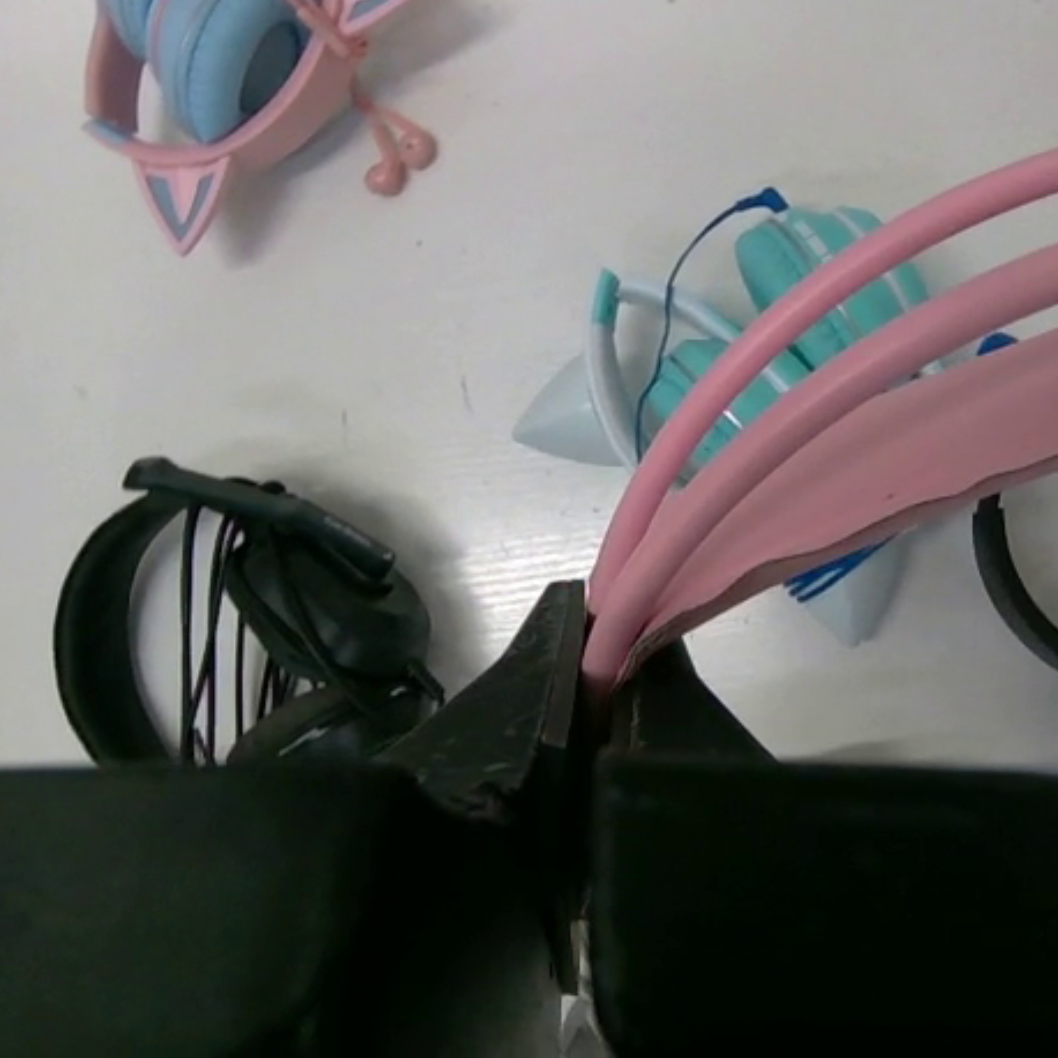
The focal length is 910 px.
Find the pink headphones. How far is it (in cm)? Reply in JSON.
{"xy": [250, 40], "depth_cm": 39.0}
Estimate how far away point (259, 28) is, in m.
0.390
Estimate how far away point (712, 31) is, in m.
0.420
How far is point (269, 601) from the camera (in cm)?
37.5
